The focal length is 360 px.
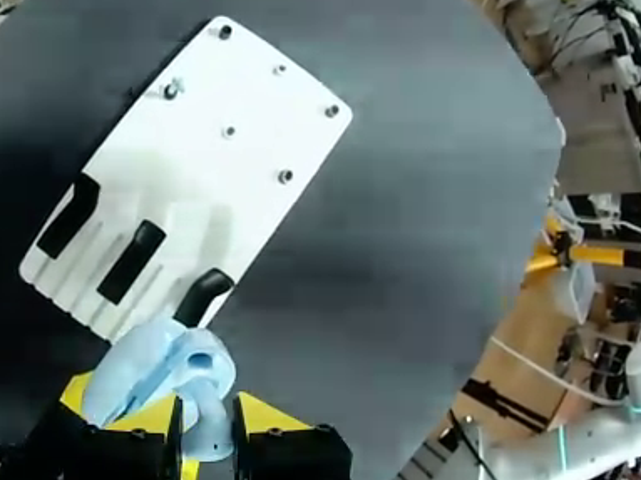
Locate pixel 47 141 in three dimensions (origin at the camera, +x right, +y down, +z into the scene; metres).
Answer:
(-0.220, -0.092, 0.225)

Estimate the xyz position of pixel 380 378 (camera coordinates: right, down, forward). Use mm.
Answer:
(70, 144, 356)

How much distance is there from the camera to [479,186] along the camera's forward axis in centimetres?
41.6

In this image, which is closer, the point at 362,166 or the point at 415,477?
the point at 362,166

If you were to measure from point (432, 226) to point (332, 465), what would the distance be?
333 millimetres

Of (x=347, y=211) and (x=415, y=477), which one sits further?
(x=415, y=477)

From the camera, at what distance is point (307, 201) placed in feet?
1.04

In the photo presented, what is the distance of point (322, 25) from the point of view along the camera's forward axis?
330 millimetres

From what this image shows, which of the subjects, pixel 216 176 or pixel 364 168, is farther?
pixel 364 168

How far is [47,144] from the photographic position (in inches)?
8.87

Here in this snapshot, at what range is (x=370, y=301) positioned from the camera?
346 millimetres

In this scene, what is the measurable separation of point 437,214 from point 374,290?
0.12 metres

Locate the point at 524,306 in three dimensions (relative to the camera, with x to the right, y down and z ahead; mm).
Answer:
(1076, 299, 1583)

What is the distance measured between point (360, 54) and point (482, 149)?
19.7cm

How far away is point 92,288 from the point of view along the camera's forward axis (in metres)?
0.24

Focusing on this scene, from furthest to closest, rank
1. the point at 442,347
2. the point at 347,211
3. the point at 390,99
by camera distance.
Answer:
the point at 442,347, the point at 390,99, the point at 347,211

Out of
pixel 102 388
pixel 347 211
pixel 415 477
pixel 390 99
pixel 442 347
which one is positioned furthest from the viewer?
pixel 415 477

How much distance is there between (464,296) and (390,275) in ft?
0.40

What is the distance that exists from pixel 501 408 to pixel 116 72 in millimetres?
1146

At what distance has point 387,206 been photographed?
35.4 cm

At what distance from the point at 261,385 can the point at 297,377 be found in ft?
0.11

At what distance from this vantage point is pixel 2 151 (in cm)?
20.7

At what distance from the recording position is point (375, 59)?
35.4 cm
